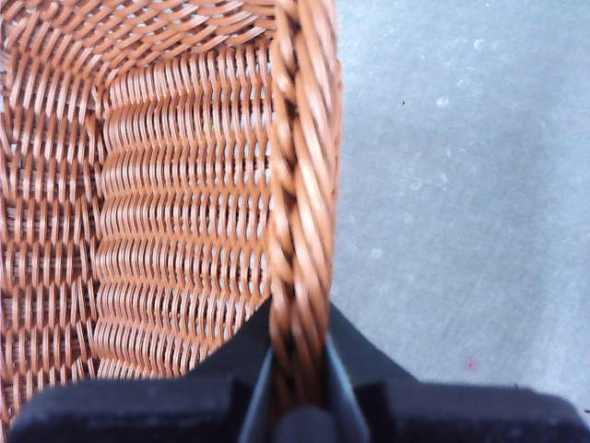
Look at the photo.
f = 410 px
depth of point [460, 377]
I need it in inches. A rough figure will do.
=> Maybe 14 in.
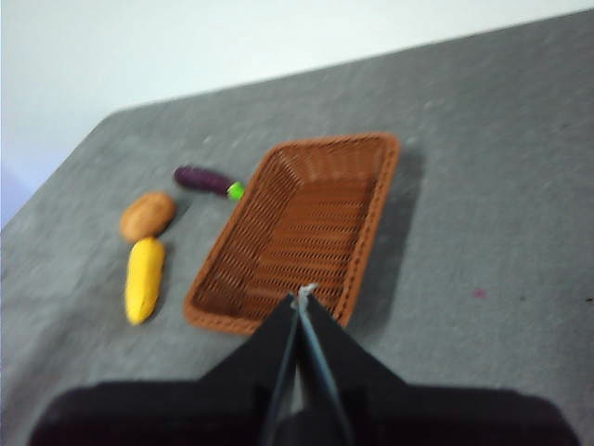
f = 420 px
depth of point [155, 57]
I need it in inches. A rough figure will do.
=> Maybe 36 in.
